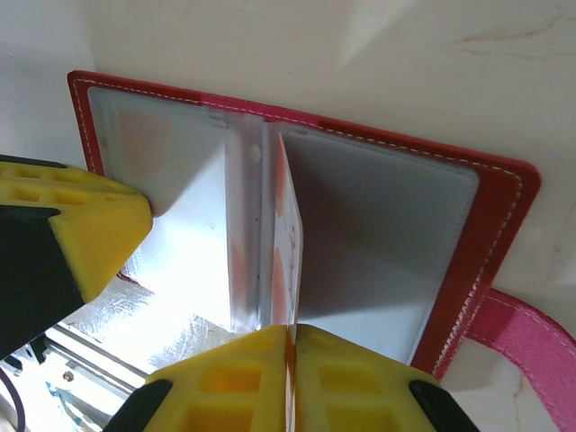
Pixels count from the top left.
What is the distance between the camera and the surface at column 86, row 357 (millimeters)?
282mm
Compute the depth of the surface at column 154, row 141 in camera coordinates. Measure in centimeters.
12.8cm
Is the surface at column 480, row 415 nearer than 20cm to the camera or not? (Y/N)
Y
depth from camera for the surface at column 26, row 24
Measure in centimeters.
13.9cm
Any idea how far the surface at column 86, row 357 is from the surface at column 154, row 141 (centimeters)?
23.7cm
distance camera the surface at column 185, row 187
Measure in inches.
5.2in
